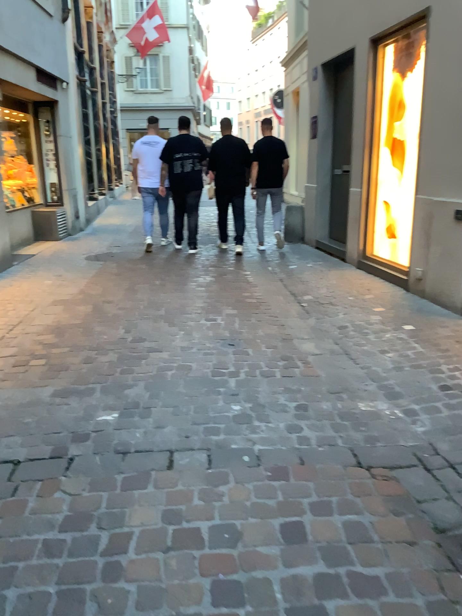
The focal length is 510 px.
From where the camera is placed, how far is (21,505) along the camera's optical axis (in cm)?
193

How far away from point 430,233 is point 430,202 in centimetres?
25

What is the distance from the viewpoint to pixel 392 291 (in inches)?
189

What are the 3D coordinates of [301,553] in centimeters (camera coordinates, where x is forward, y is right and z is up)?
(166, 23, -81)

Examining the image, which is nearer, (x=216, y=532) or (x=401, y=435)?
(x=216, y=532)

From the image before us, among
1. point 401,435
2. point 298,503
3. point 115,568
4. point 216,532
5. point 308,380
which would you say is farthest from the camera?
point 308,380

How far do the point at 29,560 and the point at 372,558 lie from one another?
1.10m

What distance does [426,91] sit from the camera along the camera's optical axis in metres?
4.17

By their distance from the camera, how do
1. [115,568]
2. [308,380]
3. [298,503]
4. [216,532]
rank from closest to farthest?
[115,568] → [216,532] → [298,503] → [308,380]

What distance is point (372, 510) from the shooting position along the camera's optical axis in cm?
187

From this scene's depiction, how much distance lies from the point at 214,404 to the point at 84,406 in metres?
0.68

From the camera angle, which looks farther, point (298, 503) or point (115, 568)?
point (298, 503)

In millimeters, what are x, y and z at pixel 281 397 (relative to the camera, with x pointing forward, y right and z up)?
(2803, 281, -522)

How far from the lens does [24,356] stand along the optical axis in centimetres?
344

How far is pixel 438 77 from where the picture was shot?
159 inches

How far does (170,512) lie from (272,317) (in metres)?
2.48

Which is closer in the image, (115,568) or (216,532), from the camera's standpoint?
(115,568)

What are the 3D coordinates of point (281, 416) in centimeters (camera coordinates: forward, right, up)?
(259, 26, -58)

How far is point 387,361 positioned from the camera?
322 centimetres

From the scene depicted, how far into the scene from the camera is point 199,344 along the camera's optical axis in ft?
11.9

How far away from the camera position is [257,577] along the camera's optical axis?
1567 mm

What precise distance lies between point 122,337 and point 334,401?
5.63 ft

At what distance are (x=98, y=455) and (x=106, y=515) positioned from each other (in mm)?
431
